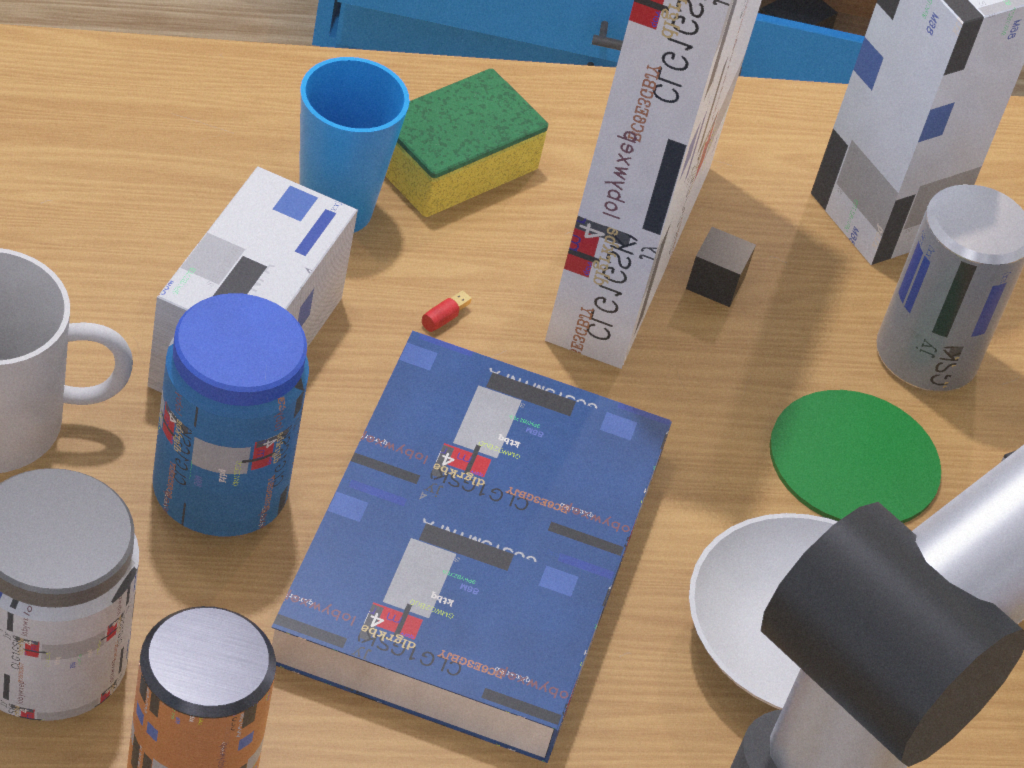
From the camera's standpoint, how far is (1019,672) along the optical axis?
1581 mm

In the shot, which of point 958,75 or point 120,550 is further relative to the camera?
point 958,75

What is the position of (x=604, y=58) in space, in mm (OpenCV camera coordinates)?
(101, -356, 3041)

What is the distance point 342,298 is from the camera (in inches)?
66.33

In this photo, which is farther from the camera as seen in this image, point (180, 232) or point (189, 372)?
point (180, 232)

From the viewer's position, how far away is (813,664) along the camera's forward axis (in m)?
1.091

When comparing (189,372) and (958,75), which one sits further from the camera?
(958,75)

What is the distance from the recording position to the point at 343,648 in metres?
1.473

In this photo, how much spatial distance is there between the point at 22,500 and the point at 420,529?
0.239 metres

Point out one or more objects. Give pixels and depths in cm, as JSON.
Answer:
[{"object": "plug", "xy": [445, 311], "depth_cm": 167.5}, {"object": "mug", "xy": [44, 369], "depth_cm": 150.9}]

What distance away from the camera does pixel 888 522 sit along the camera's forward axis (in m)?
1.099

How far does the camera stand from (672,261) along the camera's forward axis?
1.754 meters

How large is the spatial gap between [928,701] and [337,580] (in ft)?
1.678

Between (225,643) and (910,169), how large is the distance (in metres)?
0.593

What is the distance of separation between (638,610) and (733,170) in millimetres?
377

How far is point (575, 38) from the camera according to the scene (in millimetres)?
3026

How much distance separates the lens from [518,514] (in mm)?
1554

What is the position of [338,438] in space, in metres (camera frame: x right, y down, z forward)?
(-0.101, 0.032, 1.611)
